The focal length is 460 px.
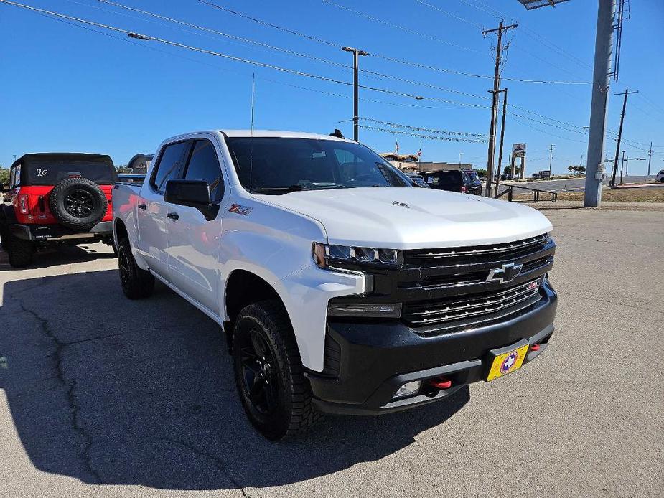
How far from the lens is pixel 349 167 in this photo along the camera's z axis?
3.71 m

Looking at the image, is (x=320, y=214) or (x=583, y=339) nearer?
(x=320, y=214)

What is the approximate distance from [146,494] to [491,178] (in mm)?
33643

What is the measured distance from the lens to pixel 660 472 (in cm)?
236

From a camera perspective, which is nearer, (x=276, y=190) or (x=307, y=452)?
(x=307, y=452)

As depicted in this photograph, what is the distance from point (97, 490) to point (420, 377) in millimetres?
1692

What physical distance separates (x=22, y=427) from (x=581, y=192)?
41061 millimetres

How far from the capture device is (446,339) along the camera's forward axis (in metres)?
2.17

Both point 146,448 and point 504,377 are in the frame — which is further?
point 504,377

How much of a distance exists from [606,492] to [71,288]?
6458 mm

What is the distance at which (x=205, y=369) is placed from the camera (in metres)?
3.63

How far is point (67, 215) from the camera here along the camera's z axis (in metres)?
7.29

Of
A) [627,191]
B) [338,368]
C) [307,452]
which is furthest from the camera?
[627,191]

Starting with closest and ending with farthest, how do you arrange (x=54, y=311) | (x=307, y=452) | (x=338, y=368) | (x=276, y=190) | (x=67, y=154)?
(x=338, y=368) → (x=307, y=452) → (x=276, y=190) → (x=54, y=311) → (x=67, y=154)

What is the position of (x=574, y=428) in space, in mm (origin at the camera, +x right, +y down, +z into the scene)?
(1458, 1081, 2742)

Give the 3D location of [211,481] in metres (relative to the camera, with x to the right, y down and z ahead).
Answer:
(-0.62, 1.19, 2.34)

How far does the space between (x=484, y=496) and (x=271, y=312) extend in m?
1.39

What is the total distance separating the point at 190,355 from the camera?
12.8ft

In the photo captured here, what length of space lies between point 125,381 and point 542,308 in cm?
295

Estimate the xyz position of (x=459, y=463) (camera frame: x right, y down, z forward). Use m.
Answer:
(0.68, 1.15, 2.45)

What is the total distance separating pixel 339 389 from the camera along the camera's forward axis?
216 centimetres

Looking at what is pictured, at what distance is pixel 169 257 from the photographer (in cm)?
403

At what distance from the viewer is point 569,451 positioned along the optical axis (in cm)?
253
